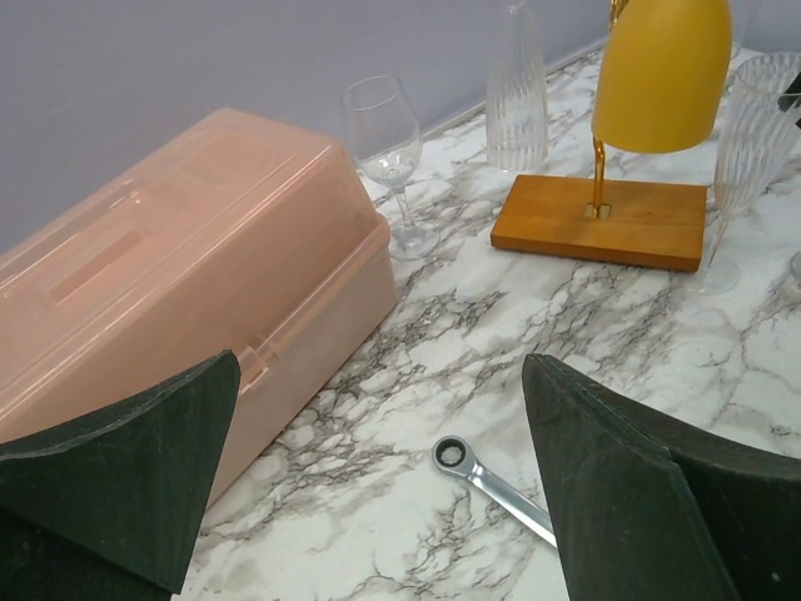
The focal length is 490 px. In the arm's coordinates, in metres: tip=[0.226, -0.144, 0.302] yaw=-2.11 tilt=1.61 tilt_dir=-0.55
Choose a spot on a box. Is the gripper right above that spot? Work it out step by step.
Box: at (240, 241)
Where the gripper would land: (483, 589)
Offset right in the image ≈ -0.139 m
Offset up in the image ≈ 0.194 m
Image right, in the arm's axes = (cos(yaw), sin(yaw)) = (cos(-2.11), sin(-2.11)) = (-0.513, -0.858)
Image up, in the arm's axes = (-sin(yaw), cos(yaw)) = (0.858, -0.513)
Move = offset right · image right + offset up · image up = -0.139 · (-0.513, -0.858) + 0.194 · (0.858, -0.513) = (0.238, 0.020) m
Goal = tip + move = (0.226, -0.144) + (0.238, 0.020) = (0.464, -0.124) m
Distance to move = √(0.238² + 0.020²) = 0.239 m
Lined up (within 0.02 m)? 0.239 ≥ 0.02, so no
